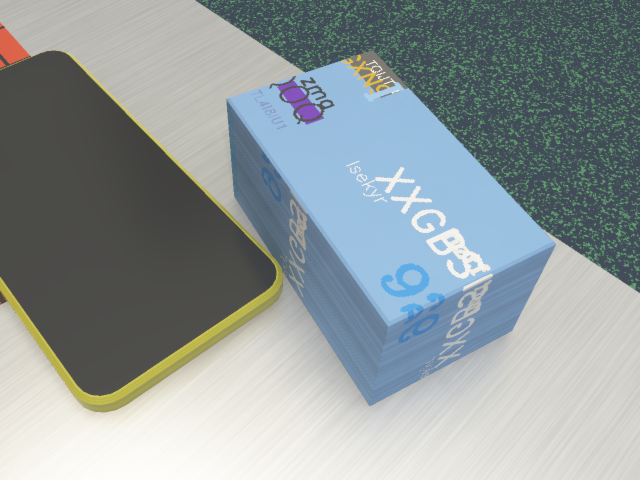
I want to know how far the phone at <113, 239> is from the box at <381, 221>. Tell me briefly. Roughly 9.2 cm in a straight line.
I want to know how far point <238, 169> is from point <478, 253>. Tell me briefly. Roughly 8.9 cm in a straight line.
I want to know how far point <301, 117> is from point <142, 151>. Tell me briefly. Roughly 7.1 cm in a straight line.
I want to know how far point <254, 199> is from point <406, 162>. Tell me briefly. Roughly 5.5 cm in a straight line.
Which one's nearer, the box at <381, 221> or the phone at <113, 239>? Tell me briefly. The box is closer.
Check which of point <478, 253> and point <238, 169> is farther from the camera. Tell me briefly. Farther: point <238, 169>
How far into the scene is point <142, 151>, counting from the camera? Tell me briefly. Roughly 25.2 cm.
